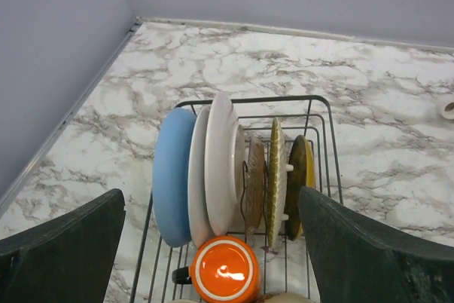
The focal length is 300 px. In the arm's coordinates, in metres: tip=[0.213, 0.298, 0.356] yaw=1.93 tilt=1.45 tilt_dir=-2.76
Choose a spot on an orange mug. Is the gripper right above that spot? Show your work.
Orange mug: at (224, 271)
Going straight down, the gripper lands at: (255, 282)
Gap right in the picture ≈ -0.035 m
Gap up in the picture ≈ 0.012 m
Picture right, in the arm's axes = (cos(yaw), sin(yaw)) = (cos(1.93), sin(1.93)) = (-0.352, 0.936)
Picture up, in the arm's axes = (-sin(yaw), cos(yaw)) = (-0.936, -0.352)
Move = gap right * picture right + gap up * picture up = -0.035 * (-0.352, 0.936) + 0.012 * (-0.936, -0.352) = (0.001, -0.037) m
Goal = tip + move = (0.213, 0.298) + (0.001, -0.037) = (0.214, 0.261) m
Length of the move = sqrt(0.001^2 + (-0.037)^2) = 0.037 m
Lined up (within 0.02 m)? 0.037 >= 0.02, so no
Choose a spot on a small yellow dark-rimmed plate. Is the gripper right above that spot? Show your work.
Small yellow dark-rimmed plate: at (303, 173)
Going straight down, the gripper lands at: (255, 282)
Gap right in the picture ≈ 0.071 m
Gap up in the picture ≈ 0.117 m
Picture right, in the arm's axes = (cos(yaw), sin(yaw)) = (cos(1.93), sin(1.93)) = (-0.352, 0.936)
Picture up, in the arm's axes = (-sin(yaw), cos(yaw)) = (-0.936, -0.352)
Move = gap right * picture right + gap up * picture up = 0.071 * (-0.352, 0.936) + 0.117 * (-0.936, -0.352) = (-0.135, 0.025) m
Goal = tip + move = (0.213, 0.298) + (-0.135, 0.025) = (0.078, 0.323) m
Length of the move = sqrt((-0.135)^2 + 0.025^2) = 0.137 m
Lined up (within 0.02 m)? 0.137 >= 0.02, so no
